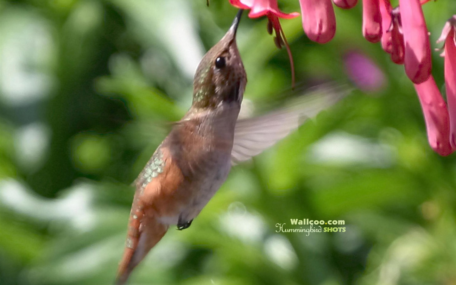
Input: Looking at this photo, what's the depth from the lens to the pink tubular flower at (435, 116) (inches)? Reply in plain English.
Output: Maybe 11.3 in.
